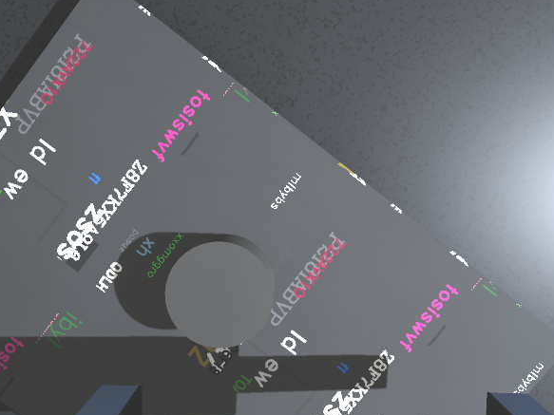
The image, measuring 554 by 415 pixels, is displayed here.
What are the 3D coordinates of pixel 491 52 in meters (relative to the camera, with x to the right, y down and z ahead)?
(0.068, -0.049, 0.126)

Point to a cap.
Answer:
(220,292)

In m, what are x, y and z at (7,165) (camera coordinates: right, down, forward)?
(-0.082, -0.013, 0.121)

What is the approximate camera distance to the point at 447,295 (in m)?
0.123

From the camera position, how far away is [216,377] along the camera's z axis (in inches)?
4.96

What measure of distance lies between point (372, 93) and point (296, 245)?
0.054 meters

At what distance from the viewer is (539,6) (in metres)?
0.125

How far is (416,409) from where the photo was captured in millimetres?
127

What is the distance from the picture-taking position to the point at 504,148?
12.8cm

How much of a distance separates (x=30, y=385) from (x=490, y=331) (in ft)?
0.475

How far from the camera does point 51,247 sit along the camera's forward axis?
4.84 inches

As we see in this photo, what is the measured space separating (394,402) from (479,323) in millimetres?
36

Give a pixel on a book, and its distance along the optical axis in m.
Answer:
(176, 176), 0.121 m

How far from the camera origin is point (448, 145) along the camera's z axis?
5.06 inches

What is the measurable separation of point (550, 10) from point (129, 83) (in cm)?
13.3

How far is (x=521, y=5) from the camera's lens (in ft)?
0.408
